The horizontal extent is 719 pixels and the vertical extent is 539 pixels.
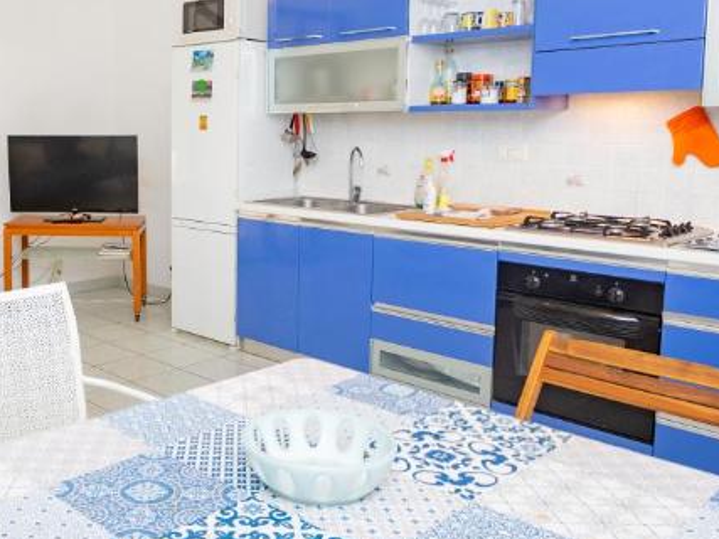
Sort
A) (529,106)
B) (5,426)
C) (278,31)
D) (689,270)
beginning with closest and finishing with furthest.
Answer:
(5,426), (689,270), (529,106), (278,31)

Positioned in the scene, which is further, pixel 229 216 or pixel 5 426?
pixel 229 216

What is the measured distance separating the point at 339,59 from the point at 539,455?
3.00 meters

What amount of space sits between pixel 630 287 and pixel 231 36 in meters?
2.35

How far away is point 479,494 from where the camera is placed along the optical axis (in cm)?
140

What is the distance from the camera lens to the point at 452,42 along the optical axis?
403cm

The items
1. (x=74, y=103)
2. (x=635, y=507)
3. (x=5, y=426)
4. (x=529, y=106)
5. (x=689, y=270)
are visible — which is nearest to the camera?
(x=635, y=507)

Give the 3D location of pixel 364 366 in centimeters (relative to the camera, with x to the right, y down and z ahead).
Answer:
(0, 46, 403)

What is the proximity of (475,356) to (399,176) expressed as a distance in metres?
1.18

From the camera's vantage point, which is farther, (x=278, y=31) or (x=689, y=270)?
(x=278, y=31)

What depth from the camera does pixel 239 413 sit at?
1652 millimetres

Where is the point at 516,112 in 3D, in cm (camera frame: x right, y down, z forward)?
(68, -74, 393)

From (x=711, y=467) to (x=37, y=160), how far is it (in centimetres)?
398

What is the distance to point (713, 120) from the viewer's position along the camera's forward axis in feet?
11.5

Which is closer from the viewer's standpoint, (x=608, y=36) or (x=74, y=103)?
(x=608, y=36)

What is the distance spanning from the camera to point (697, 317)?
10.2 ft

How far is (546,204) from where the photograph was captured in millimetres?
3964

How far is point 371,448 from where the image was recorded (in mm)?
1445

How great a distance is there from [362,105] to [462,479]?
9.39 feet

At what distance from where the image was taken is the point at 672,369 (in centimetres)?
187

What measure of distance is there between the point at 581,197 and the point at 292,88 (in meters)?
1.57

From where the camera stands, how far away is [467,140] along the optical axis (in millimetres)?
4158

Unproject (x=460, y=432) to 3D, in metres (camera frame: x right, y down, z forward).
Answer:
(0.18, 0.31, 1.66)
